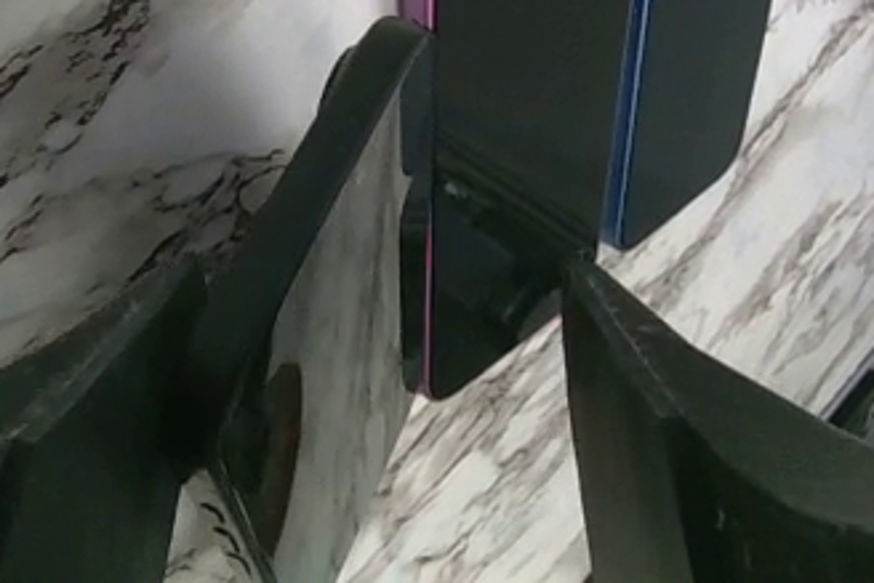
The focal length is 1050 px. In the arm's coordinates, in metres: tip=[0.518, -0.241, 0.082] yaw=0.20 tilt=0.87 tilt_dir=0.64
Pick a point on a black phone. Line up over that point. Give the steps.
Black phone: at (310, 312)
Going straight down, the gripper lands at: (157, 150)
Gap right in the picture ≈ -0.013 m, ignoring height (the point only appears right of the landing spot because of the viewpoint)
Gap up in the picture ≈ 0.002 m
Picture right, in the arm's axes = (cos(yaw), sin(yaw)) = (cos(0.20), sin(0.20)) = (0.980, 0.199)
Picture up, in the arm's axes = (-sin(yaw), cos(yaw)) = (-0.199, 0.980)
Move = gap right × picture right + gap up × picture up = -0.013 × (0.980, 0.199) + 0.002 × (-0.199, 0.980) = (-0.013, -0.001) m
Goal = tip + move = (0.518, -0.241) + (-0.013, -0.001) = (0.505, -0.242) m
Length of the move = √((-0.013)² + (-0.001)²) = 0.013 m
Lined up already (within 0.02 m)? 0.013 < 0.02, so yes
